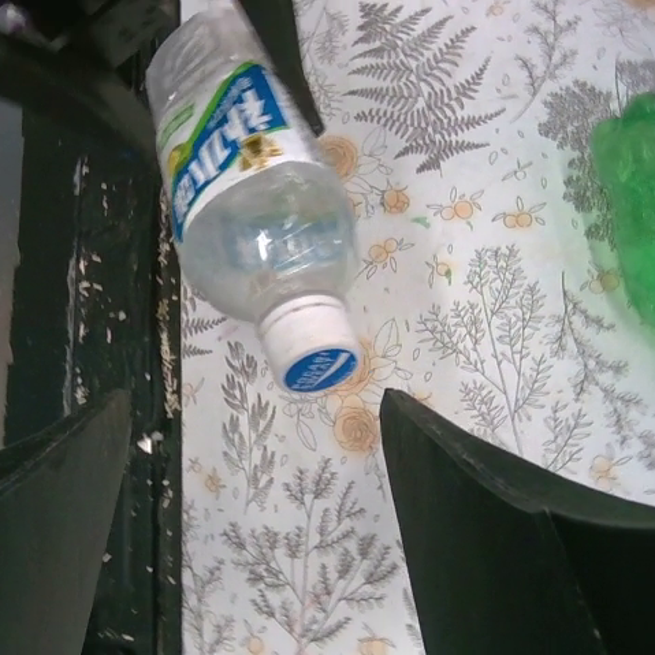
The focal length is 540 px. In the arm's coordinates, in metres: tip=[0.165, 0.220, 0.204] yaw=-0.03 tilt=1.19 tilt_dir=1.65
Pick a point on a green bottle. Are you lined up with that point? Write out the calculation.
Green bottle: pixel (644, 149)
Spot straight below the gripper: (344, 455)
Gap right in the picture ≈ 0.166 m
Gap up in the picture ≈ 0.142 m
Picture right, in the arm's axes = (cos(yaw), sin(yaw)) = (cos(-0.03), sin(-0.03)) = (1.000, -0.030)
Picture up, in the arm's axes = (-sin(yaw), cos(yaw)) = (0.030, 1.000)
Move = gap right × picture right + gap up × picture up = 0.166 × (1.000, -0.030) + 0.142 × (0.030, 1.000) = (0.170, 0.137) m
New position = tip + move = (0.165, 0.220) + (0.170, 0.137) = (0.335, 0.357) m
Length of the move = √(0.170² + 0.137²) = 0.218 m
Lined up (within 0.02 m)? 0.218 ≥ 0.02, so no
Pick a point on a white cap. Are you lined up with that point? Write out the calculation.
White cap: pixel (306, 334)
Spot straight below the gripper: (344, 455)
Gap right in the picture ≈ 0.011 m (measured in the arm's xy plane; from this camera angle, the point appears left of the landing spot)
Gap up in the picture ≈ 0.023 m
Picture right, in the arm's axes = (cos(yaw), sin(yaw)) = (cos(-0.03), sin(-0.03)) = (1.000, -0.030)
Picture up, in the arm's axes = (-sin(yaw), cos(yaw)) = (0.030, 1.000)
Move = gap right × picture right + gap up × picture up = 0.011 × (1.000, -0.030) + 0.023 × (0.030, 1.000) = (0.012, 0.023) m
New position = tip + move = (0.165, 0.220) + (0.012, 0.023) = (0.177, 0.243) m
Length of the move = √(0.012² + 0.023²) = 0.026 m
Lined up (within 0.02 m)? 0.026 ≥ 0.02, so no
